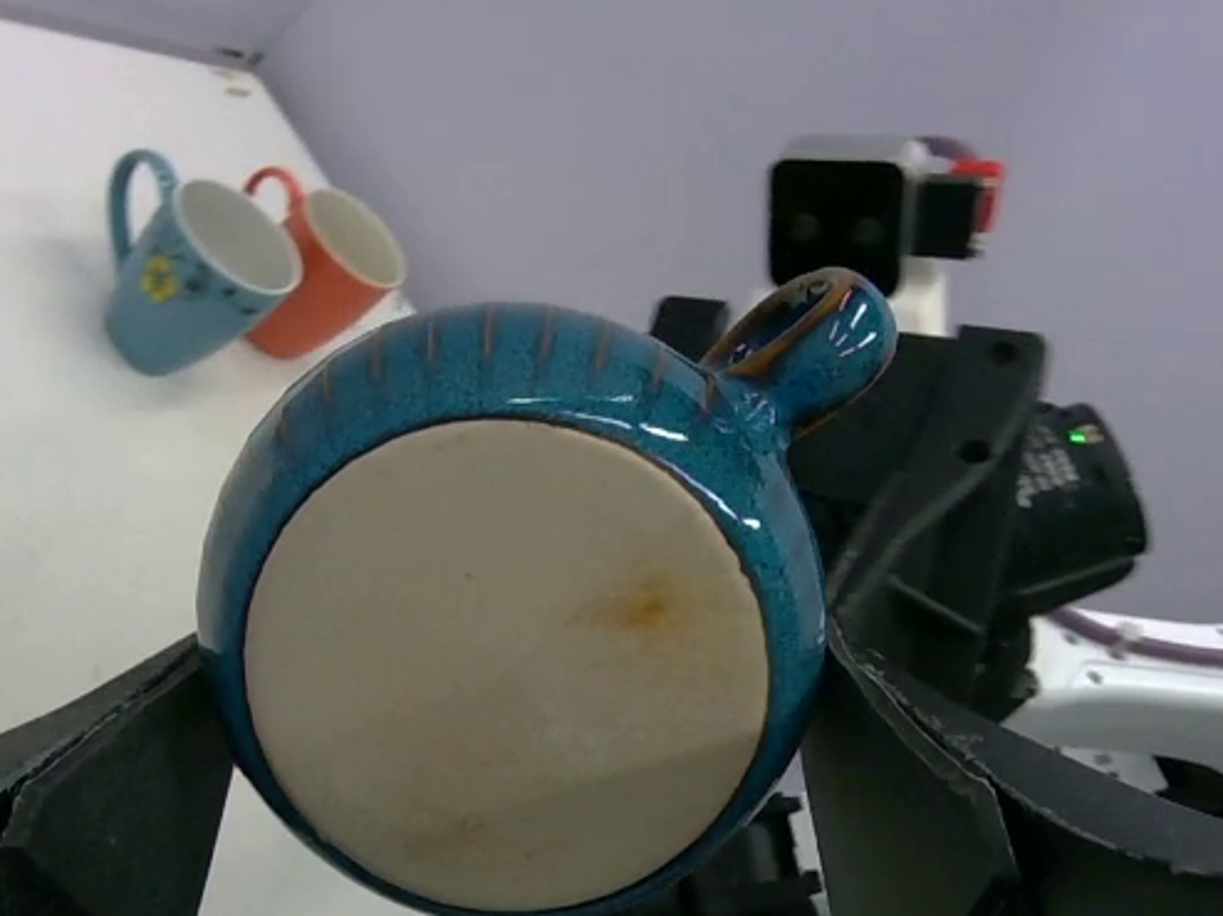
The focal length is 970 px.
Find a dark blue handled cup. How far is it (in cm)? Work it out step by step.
Location: (513, 585)
Edges: (202, 644), (820, 583)
Span in the image = √((820 − 202)² + (644 − 583)²) = 621 px
Physical span ≈ 7.8 cm
Depth = focal length × physical span ÷ span in the image = 970 × 7.8 ÷ 621 = 12.2 cm
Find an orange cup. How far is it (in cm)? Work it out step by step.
Location: (355, 263)
Edges: (324, 188), (327, 339)
Span in the image = √((327 − 324)² + (339 − 188)²) = 151 px
Physical span ≈ 10.1 cm
Depth = focal length × physical span ÷ span in the image = 970 × 10.1 ÷ 151 = 64.9 cm
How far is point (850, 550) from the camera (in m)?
0.20
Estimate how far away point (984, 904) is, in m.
0.08
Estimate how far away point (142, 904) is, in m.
0.11
